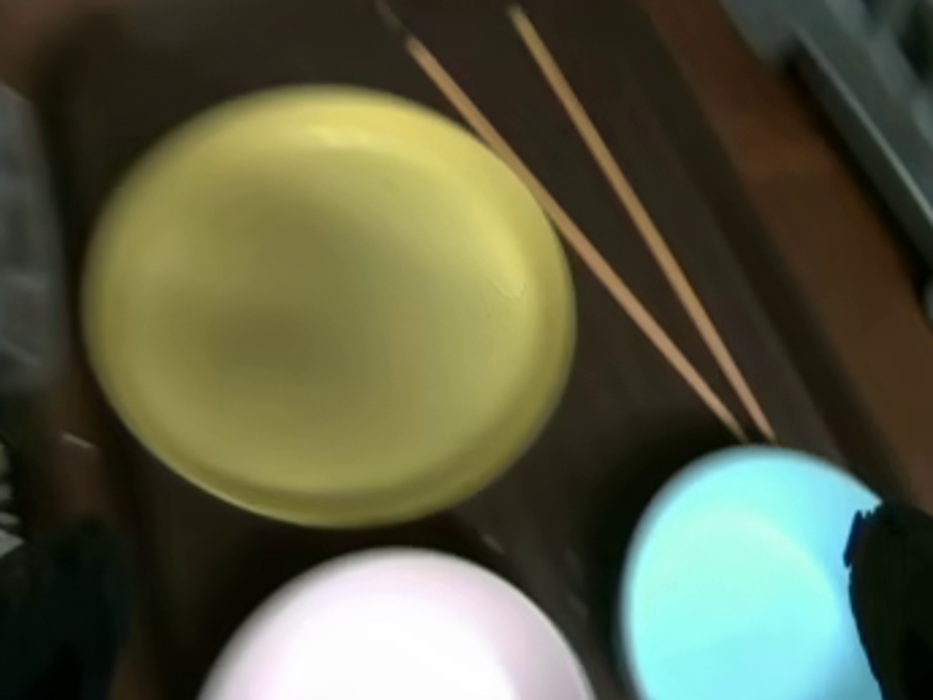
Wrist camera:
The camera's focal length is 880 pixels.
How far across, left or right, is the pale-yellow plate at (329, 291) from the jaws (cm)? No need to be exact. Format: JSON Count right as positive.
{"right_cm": -6}
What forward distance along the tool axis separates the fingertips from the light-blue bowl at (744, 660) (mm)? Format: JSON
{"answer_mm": 151}
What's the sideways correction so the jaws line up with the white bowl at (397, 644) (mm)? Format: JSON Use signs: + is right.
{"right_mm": -29}
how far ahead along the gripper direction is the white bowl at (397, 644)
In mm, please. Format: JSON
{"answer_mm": 134}
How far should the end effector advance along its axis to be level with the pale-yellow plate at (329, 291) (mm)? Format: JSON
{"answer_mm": 246}
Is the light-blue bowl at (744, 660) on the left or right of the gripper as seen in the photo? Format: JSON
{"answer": "right"}
